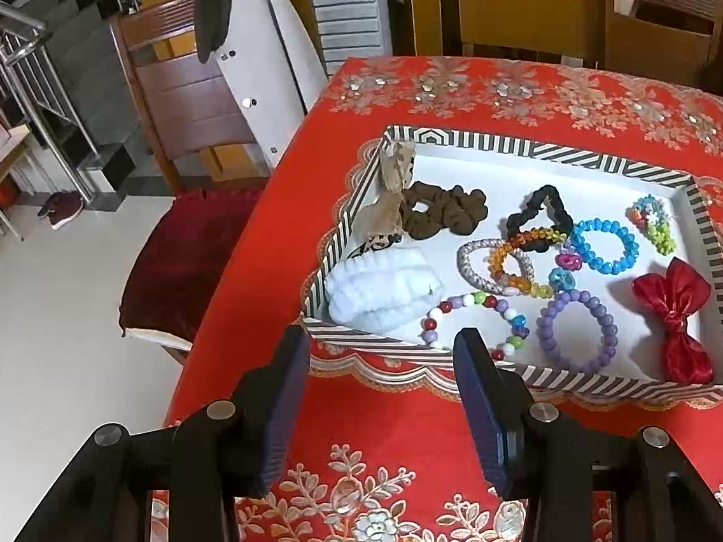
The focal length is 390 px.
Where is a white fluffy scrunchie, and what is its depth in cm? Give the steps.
Pixel: (379, 292)
Endpoints: (329, 308), (435, 273)
Apparent size = √((435 - 329)² + (308 - 273)²) = 112 px
Physical size ≈ 7.7 cm
Distance from the camera = focal length · physical size / apparent size = 390 · 7.7 / 112 = 26.8 cm
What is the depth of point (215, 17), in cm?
65.9
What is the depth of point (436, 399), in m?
0.247
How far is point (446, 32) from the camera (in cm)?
96.2
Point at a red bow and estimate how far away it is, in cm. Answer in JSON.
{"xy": [676, 295], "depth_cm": 24.3}
